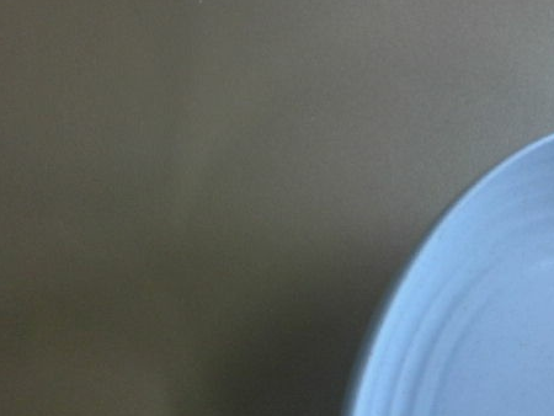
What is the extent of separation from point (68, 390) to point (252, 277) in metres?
0.073

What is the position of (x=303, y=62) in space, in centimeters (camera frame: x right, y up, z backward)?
(1.0, 5.6, -22.1)

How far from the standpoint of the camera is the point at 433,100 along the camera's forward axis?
23.6 cm

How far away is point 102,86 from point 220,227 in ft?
0.211

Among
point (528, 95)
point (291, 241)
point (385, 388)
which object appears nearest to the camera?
point (385, 388)

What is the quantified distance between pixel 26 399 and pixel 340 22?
0.582 ft

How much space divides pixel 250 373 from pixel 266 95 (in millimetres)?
104

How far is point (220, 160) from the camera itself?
21.1 cm

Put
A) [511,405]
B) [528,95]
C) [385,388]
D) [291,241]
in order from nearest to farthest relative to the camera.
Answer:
[385,388]
[511,405]
[291,241]
[528,95]

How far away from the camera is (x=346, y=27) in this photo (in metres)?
0.227

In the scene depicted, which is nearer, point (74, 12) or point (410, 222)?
point (74, 12)

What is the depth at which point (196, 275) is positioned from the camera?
207 millimetres

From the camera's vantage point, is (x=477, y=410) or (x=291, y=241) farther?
(x=291, y=241)

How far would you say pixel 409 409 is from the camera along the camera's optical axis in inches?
6.73

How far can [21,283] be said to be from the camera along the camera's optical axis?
7.56 inches

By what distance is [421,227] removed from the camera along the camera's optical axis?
232mm

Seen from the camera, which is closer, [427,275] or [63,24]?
[427,275]

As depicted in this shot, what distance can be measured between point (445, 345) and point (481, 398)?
0.025m

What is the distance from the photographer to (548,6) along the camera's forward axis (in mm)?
254

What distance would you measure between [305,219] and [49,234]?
0.091 metres

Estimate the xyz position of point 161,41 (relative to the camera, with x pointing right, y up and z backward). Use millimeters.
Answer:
(-41, 60, -207)

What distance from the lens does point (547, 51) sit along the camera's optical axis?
25.3 cm

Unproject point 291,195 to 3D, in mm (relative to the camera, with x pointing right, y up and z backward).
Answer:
(5, 5, -218)
